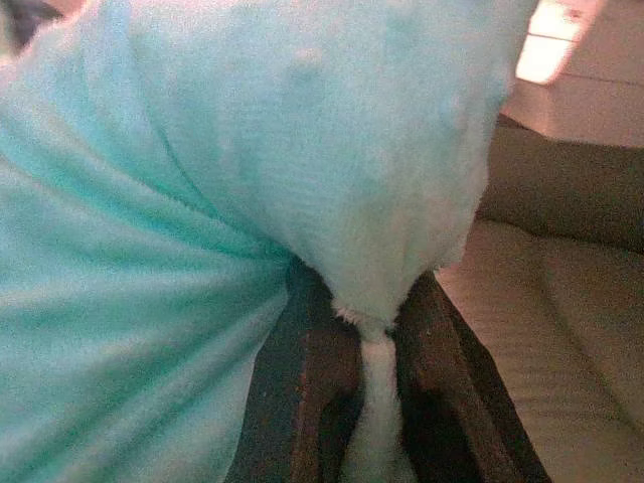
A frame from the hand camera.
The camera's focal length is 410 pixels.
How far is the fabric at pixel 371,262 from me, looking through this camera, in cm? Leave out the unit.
6.3
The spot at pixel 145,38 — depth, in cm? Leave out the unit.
8.2
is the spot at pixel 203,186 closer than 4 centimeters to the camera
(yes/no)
No.
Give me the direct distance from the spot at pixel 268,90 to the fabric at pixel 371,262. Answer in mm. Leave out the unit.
30
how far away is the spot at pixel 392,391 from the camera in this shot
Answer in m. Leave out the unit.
0.067
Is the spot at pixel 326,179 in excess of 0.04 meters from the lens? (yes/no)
Yes.
